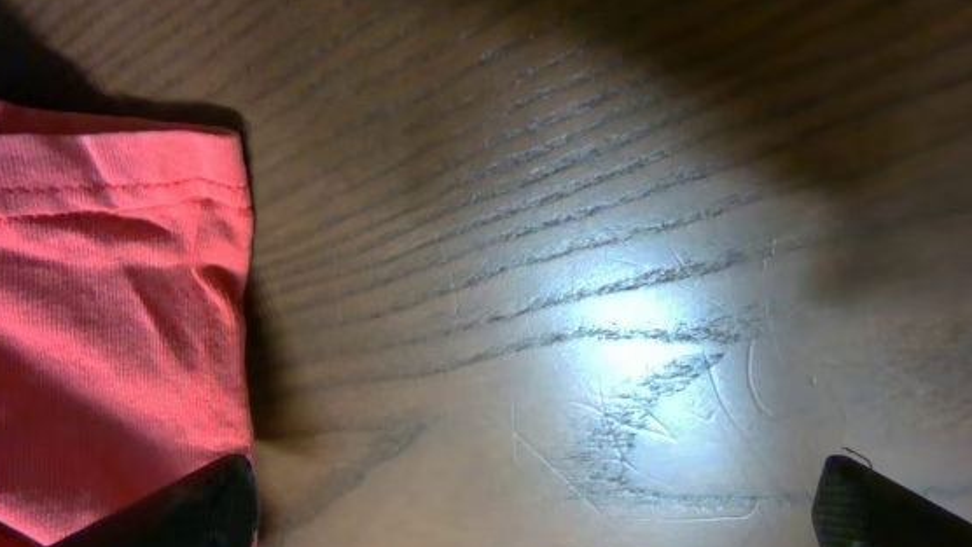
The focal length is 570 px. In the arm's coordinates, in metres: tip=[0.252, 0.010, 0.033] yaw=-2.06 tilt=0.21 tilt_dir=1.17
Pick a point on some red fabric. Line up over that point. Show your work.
Red fabric: at (116, 221)
Where the gripper would land: (576, 351)
Error right in the picture ≈ -0.110 m
Error up in the picture ≈ 0.030 m
Picture right, in the arm's axes = (cos(yaw), sin(yaw)) = (cos(-2.06), sin(-2.06)) = (-0.470, -0.883)
Picture up, in the arm's axes = (-sin(yaw), cos(yaw)) = (0.883, -0.470)
Move = error right × picture right + error up × picture up = -0.110 × (-0.470, -0.883) + 0.030 × (0.883, -0.470) = (0.078, 0.083) m
New position = tip + move = (0.252, 0.010) + (0.078, 0.083) = (0.330, 0.093) m
Distance to move = √(0.078² + 0.083²) = 0.114 m
Lined up to begin with (within 0.02 m)? 0.114 ≥ 0.02, so no
